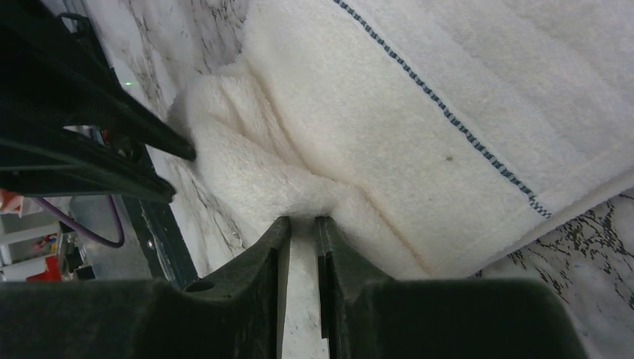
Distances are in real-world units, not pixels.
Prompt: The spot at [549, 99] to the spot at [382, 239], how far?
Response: Around 0.07 m.

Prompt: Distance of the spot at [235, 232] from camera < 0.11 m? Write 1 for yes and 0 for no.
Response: 0

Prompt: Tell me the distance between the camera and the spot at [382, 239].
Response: Around 0.13 m.

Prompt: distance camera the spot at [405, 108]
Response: Around 0.12 m.

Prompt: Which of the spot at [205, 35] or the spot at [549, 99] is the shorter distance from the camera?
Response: The spot at [549, 99].

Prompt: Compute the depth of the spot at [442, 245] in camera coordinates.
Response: Around 0.12 m.

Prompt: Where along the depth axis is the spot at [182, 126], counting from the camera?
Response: Around 0.16 m.

